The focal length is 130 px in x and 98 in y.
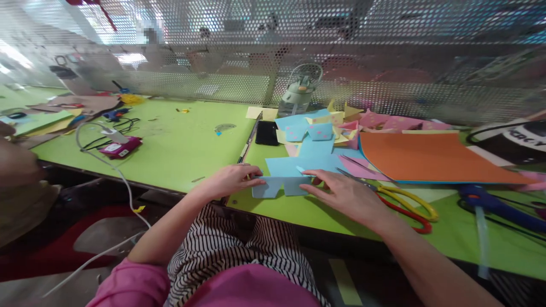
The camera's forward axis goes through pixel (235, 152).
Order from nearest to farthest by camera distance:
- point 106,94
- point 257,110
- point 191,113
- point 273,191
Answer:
point 273,191 → point 257,110 → point 191,113 → point 106,94

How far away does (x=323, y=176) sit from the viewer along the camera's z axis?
247 mm

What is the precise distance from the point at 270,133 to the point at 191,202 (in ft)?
1.236

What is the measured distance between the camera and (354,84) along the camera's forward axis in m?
0.754

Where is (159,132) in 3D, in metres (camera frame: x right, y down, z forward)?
(-0.286, -0.100, 0.506)

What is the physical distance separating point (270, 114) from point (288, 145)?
199mm

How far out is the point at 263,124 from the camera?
51.5 cm

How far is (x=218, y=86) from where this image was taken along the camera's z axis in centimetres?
82.9

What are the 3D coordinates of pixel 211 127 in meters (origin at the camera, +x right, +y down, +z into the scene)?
(-0.092, -0.126, 0.514)

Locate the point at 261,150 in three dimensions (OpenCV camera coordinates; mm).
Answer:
(78, -9, 420)

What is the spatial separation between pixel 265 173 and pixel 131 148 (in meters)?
0.432

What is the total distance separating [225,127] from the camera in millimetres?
512

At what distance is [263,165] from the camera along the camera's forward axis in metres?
0.373

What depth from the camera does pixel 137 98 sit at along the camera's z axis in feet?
2.363

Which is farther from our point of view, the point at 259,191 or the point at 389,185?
the point at 389,185

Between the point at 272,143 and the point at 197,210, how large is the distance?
0.330 meters

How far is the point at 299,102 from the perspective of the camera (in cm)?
50.2

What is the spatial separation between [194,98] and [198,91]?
0.352ft

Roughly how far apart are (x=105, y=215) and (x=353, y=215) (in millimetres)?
1102

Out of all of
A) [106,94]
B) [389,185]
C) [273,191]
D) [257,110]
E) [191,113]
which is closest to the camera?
[273,191]

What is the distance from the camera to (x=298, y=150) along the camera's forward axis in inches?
16.44

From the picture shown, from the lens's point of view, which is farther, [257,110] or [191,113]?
[191,113]
